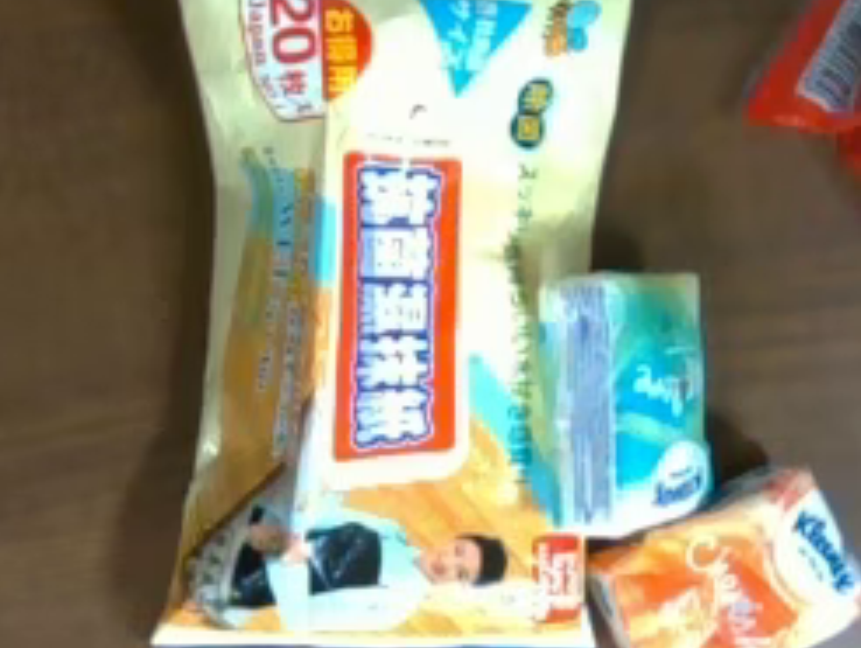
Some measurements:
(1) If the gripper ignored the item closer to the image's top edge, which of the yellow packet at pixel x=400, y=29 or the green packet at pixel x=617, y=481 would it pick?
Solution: the green packet
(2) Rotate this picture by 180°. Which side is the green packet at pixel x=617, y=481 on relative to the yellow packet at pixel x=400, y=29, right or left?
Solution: left
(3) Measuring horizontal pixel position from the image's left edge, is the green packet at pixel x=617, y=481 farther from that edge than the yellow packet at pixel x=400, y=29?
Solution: yes
